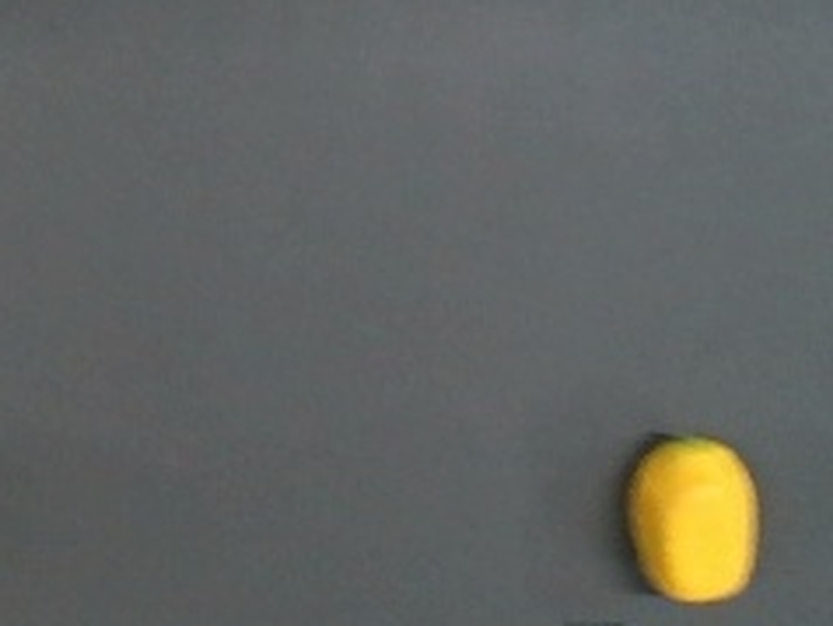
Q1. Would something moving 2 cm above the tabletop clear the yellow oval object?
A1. No

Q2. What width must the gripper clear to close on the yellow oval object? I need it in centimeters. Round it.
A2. About 6 cm

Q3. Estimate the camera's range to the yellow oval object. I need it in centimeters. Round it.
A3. About 62 cm

